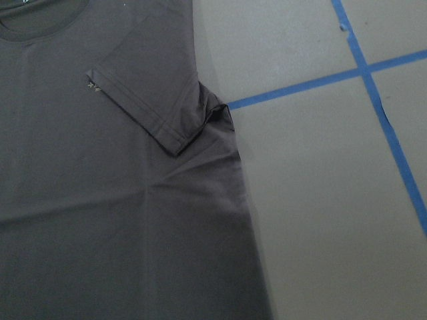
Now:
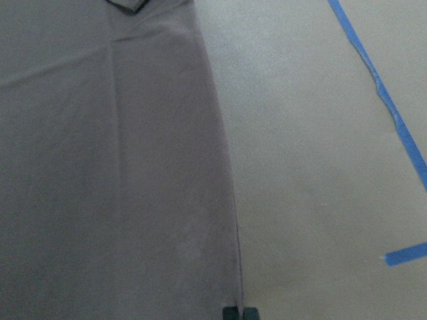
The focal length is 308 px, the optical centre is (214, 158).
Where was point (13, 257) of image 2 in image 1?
out of view
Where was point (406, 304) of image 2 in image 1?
out of view
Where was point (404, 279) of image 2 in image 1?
out of view
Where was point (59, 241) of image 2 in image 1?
out of view
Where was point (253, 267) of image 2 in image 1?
out of view
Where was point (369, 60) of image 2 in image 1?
out of view
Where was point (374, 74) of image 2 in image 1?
out of view
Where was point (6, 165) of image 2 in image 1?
out of view
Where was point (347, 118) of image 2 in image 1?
out of view
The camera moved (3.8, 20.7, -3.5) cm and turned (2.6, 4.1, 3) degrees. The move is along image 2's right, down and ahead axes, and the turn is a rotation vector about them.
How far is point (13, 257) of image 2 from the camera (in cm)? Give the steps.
Match in image 1: out of view, so can't triangulate
Depth ~ 29.6 cm
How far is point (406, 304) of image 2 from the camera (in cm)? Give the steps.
Match in image 1: out of view, so can't triangulate
Depth ~ 23.7 cm
